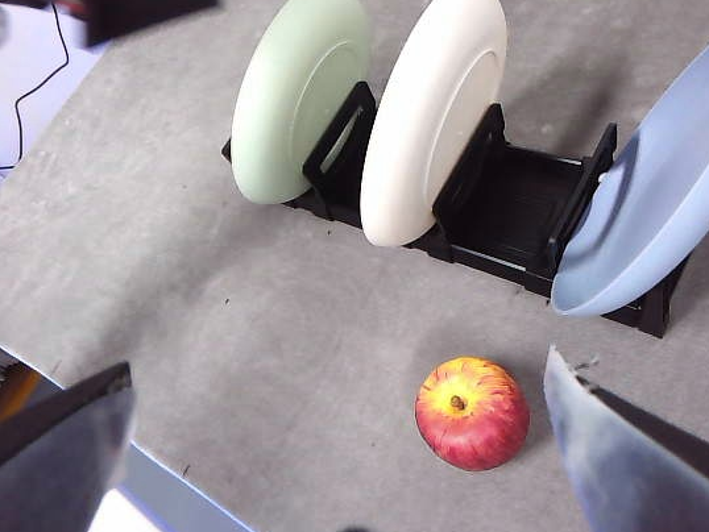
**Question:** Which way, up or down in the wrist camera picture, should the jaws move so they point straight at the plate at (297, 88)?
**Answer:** Up from the camera's view.

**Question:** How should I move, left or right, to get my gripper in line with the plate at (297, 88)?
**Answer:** Hmm, left.

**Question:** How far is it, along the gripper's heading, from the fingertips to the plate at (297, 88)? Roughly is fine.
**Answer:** 14 in along the approach axis.

